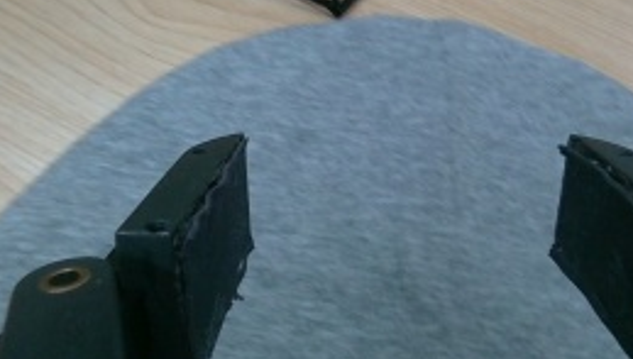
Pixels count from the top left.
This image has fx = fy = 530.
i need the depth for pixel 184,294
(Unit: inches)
2.8
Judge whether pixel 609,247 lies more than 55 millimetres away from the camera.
Yes.
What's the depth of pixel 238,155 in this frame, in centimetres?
9.5
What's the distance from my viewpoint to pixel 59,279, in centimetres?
7.0
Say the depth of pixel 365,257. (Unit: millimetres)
152
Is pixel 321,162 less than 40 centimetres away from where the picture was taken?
Yes.
